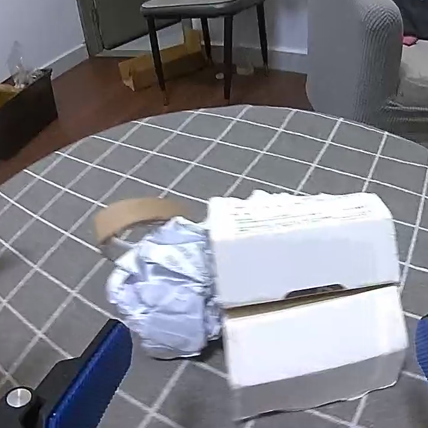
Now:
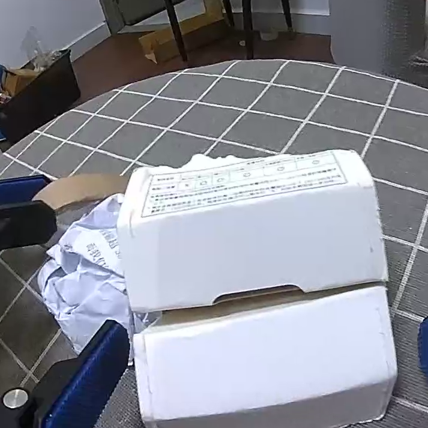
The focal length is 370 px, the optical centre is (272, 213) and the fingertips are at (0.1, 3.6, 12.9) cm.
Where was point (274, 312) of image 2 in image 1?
[324, 304]
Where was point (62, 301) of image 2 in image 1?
[141, 302]
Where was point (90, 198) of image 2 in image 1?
[151, 219]
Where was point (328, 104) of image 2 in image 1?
[330, 151]
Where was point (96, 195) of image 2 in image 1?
[155, 217]
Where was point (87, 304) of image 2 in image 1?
[167, 304]
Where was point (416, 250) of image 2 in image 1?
[407, 267]
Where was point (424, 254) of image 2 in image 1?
[413, 270]
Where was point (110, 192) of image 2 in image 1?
[170, 215]
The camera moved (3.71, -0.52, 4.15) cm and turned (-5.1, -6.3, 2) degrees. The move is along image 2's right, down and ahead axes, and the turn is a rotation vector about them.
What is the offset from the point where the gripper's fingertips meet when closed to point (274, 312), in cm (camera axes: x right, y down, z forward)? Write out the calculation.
Same point in image 1: (324, 304)
Lens distortion: small
Without the rotation = (324, 304) rotated by (5.1, 6.3, -2) degrees = (368, 269)
Disparity in x = 368 − 274 = 94 px
Pixels from centre = 368 − 272 = 96 px
Depth = (focal length × move right − pixels from centre × move ahead) ÷ disparity = (370 × 3.71 − 96 × 4.15) ÷ 94 = (1372.7 − 398.4) ÷ 94 = 974.3 ÷ 94 = 10.4 cm
Right of the camera = (x − centre x) × depth ÷ focal length = (274 − 272) × 10.4 ÷ 370 = 0.1 cm
Down from the camera = (y − centre y) × depth ÷ focal length = (312 − 213) × 10.4 ÷ 370 = 2.8 cm
From the fingertips = (right, down, depth) − fingertips = (0.1, 2.8, 10.4) − (0.1, 3.6, 12.9) = (0.0, -0.8, -2.5) cm
Would closing now pinch that exact spot? maybe
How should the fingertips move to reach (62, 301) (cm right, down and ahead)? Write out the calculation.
Same point in image 1: (141, 302)
Lens distortion: too large to triangulate
Estimated depth ≈ 12.0 cm
Right of the camera ≈ -7.9 cm
Down from the camera ≈ 3.3 cm
From the fingertips = (right, down, depth) − fingertips = (-7.9, 3.3, 12.0) − (0.1, 3.6, 12.9) = (-8.0, -0.3, -0.9) cm
Would closing now pinch that exact spot? no
